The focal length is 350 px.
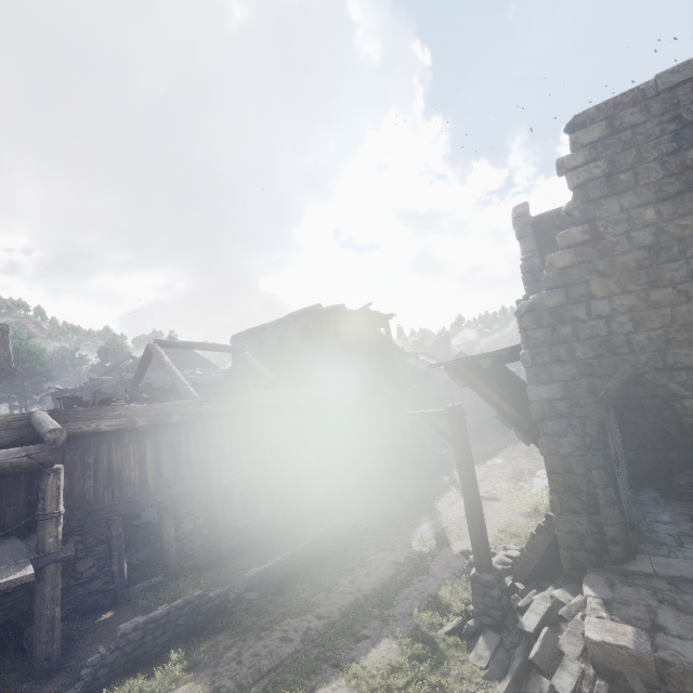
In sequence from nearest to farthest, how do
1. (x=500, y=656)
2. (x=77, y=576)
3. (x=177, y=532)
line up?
1. (x=500, y=656)
2. (x=77, y=576)
3. (x=177, y=532)

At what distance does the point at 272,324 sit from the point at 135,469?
41.0 feet

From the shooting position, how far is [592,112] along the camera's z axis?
7480 millimetres

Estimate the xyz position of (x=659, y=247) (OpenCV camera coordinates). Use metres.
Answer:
(6.22, -1.96, 6.87)

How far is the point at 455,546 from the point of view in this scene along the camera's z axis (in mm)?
11242

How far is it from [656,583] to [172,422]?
13.4 m

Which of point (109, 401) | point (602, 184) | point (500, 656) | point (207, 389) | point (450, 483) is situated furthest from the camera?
point (207, 389)

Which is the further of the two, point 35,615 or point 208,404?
point 208,404

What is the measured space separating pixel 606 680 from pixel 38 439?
13.5 metres

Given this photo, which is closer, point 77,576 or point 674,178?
point 674,178

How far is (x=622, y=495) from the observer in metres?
7.50

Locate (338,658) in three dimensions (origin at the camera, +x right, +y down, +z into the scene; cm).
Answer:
(-16, 609, 675)

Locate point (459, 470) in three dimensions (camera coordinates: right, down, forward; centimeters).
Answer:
(251, 275, 770)

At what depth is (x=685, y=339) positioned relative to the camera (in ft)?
21.9

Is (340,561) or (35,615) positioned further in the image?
(340,561)

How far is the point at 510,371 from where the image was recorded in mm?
13086

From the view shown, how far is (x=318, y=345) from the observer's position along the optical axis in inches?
771

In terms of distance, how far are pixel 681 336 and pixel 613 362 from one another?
117 centimetres

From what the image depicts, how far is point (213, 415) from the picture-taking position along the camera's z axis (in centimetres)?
1330

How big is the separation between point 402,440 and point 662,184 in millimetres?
22628

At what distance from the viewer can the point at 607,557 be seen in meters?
7.36

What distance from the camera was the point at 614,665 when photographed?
5.43m

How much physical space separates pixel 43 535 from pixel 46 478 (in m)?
1.21
